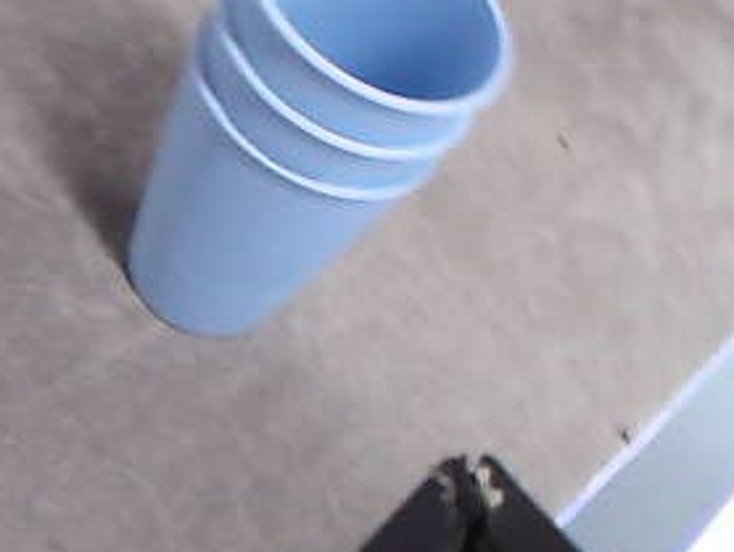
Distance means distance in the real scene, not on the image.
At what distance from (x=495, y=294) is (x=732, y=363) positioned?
0.131 meters

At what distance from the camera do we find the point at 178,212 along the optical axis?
1.251ft

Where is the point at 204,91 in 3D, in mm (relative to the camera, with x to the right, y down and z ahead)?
(-46, -53, 345)

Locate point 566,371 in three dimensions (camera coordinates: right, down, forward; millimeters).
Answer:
(84, 40, 499)

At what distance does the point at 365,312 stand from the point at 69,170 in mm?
121

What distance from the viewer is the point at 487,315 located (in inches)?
19.54

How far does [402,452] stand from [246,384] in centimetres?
6.3

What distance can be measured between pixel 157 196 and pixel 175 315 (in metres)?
0.047

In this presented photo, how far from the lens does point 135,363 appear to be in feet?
1.348

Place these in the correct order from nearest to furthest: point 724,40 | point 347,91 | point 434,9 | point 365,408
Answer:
point 347,91 → point 434,9 → point 365,408 → point 724,40

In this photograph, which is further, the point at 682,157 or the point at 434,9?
the point at 682,157

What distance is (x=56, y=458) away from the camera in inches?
15.00

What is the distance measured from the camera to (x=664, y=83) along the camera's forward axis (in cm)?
65.6

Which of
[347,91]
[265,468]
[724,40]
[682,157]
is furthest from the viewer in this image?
[724,40]

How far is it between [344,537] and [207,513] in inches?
1.91

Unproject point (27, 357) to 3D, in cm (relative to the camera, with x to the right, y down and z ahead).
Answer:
(-10.8, 2.6, 39.5)

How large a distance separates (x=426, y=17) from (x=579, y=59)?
0.900 ft

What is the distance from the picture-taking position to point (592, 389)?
0.500 meters

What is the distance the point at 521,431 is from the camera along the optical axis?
1.541 feet

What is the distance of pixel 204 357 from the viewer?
1.391 ft

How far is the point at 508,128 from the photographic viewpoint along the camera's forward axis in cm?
57.1

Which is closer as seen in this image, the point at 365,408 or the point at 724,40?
the point at 365,408
